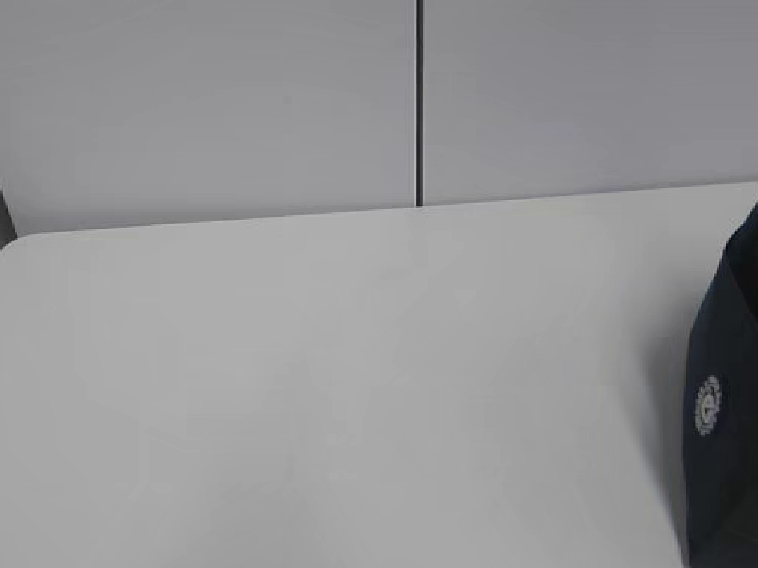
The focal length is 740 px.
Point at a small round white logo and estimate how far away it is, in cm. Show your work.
Position in the image: (709, 395)
Endpoints: (702, 436), (712, 375)
Span in the image = √((712 − 702)² + (436 − 375)²) = 62 px
True span ≈ 3.4 cm
Distance = focal length × true span / span in the image = 740 × 3.4 / 62 = 40.6 cm
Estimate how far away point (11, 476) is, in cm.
46.0
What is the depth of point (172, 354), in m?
0.536
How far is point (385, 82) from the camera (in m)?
0.628
